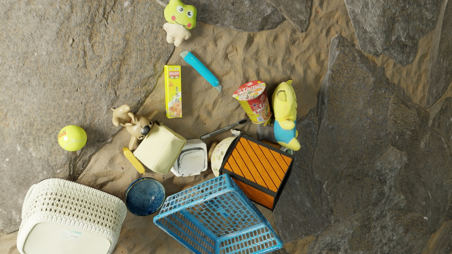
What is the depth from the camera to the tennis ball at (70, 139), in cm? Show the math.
Edges: (57, 138), (87, 138)
Physical size parallel to the image plane ≈ 7.3 cm
Apparent size = 87 - 57 = 30 px
Focal length ≈ 320 px
Distance from the camera = focal length · physical size / apparent size = 320 · 7.3 / 30 = 77.9 cm
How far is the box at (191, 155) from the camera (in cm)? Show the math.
Edges: (189, 139), (189, 176)
Physical size parallel to the image plane ≈ 10.8 cm
Apparent size = 176 - 139 = 37 px
Distance from the camera = focal length · physical size / apparent size = 320 · 10.8 / 37 = 93.4 cm
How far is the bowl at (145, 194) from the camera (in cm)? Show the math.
Edges: (125, 196), (165, 196)
Physical size parallel to the image plane ≈ 11.5 cm
Apparent size = 165 - 125 = 40 px
Distance from the camera = focal length · physical size / apparent size = 320 · 11.5 / 40 = 92.0 cm
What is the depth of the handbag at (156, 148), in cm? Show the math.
Edges: (171, 130), (147, 167)
Physical size parallel to the image plane ≈ 12.4 cm
Apparent size = √((171 - 147)² + (167 - 130)²) = 44 px
Distance from the camera = focal length · physical size / apparent size = 320 · 12.4 / 44 = 90.2 cm
